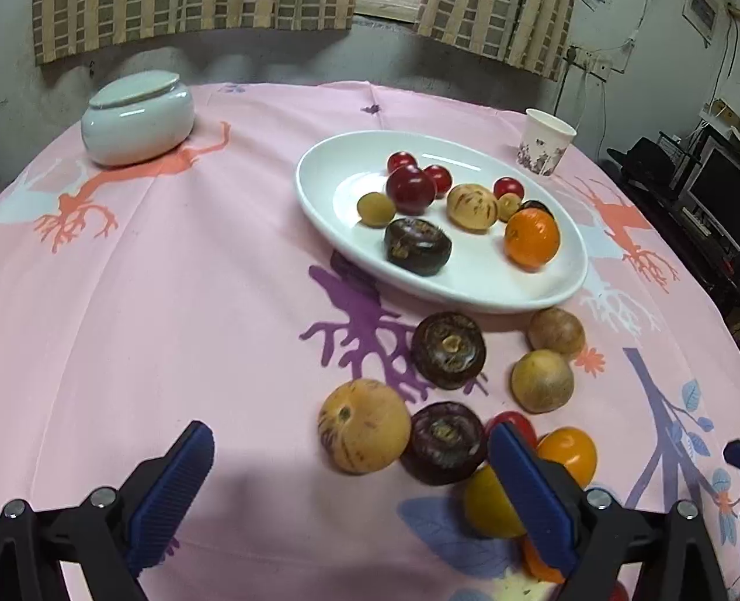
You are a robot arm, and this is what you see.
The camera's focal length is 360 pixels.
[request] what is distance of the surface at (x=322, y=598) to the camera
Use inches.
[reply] 4.3 in
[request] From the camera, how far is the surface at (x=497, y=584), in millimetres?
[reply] 123 mm
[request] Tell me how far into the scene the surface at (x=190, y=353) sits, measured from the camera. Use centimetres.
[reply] 17.7 cm
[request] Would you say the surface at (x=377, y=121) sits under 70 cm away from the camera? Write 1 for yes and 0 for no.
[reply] 1
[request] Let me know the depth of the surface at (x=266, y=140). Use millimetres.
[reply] 350 mm
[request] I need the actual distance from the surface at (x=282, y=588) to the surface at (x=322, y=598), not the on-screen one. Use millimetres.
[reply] 17 mm
